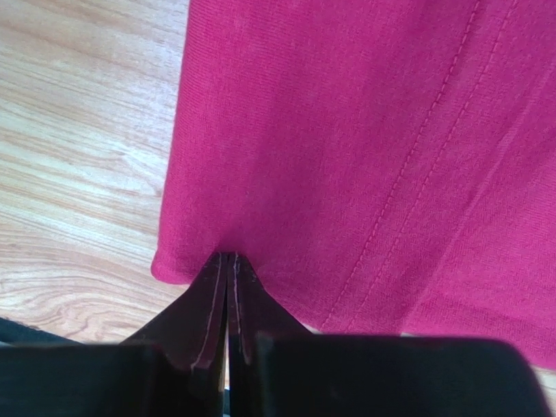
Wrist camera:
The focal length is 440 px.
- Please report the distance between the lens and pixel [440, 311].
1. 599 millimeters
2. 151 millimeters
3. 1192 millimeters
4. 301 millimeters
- 2.
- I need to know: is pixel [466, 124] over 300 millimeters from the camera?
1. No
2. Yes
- 1.
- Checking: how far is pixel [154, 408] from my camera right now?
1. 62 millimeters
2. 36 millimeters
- 2.
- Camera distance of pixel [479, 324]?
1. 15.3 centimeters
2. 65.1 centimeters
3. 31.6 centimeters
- 1.
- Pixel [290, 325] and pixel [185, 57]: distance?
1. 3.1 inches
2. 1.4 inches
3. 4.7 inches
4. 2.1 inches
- 1.
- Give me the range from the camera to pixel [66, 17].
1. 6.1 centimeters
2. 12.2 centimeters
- 2.
